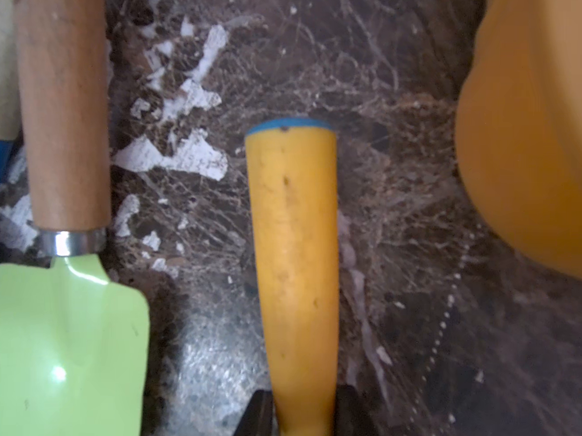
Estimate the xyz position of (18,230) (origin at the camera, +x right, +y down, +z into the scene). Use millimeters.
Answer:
(-111, 5, 124)

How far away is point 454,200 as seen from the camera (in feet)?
0.333

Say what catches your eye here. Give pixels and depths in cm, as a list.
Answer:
- yellow plastic shovel (292, 245): 7.6 cm
- yellow-orange plastic storage box (521, 176): 5.8 cm

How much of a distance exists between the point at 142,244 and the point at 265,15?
0.093 metres

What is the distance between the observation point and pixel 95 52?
3.90 inches

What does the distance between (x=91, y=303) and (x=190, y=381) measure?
0.044 metres

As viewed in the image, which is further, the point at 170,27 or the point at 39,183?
the point at 170,27

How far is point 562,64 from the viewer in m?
0.038

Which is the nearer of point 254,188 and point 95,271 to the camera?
point 254,188

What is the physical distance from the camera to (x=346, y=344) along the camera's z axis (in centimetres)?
10.2

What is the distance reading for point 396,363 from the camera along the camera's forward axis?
99mm

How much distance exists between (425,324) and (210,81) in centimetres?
11.4

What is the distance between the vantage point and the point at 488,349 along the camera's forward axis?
3.75 inches

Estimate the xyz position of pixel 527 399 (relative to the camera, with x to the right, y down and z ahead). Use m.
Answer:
(0.077, 0.055, 0.092)

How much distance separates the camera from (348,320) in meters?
0.102

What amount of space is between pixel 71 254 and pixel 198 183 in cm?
4.9

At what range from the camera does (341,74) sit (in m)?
0.111
